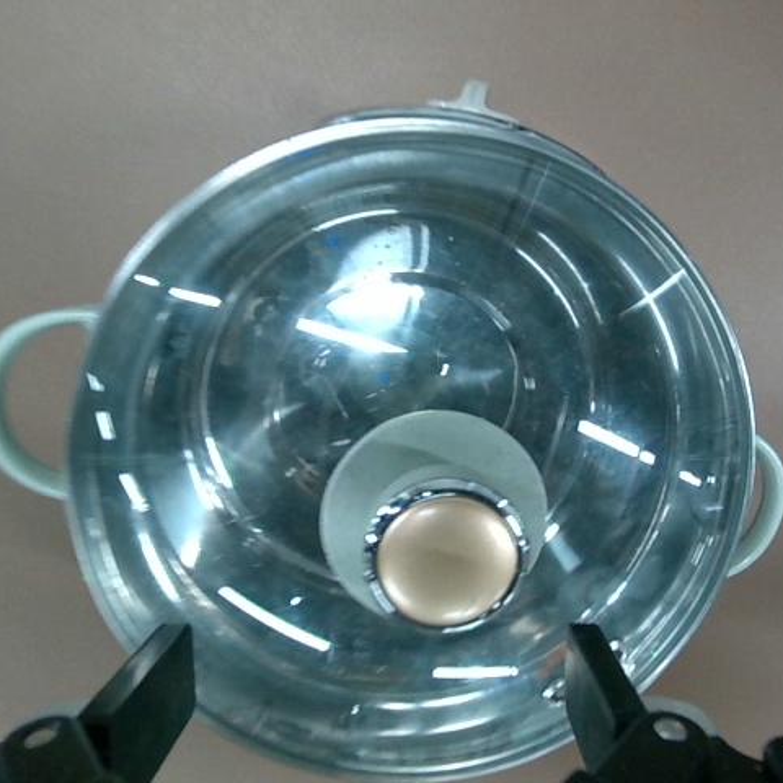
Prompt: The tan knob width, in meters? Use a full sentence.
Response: The physical width of the tan knob comes out to 0.037 m.

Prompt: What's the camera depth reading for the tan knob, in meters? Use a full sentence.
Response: In camera coordinates, the tan knob has a depth of 0.164 m.

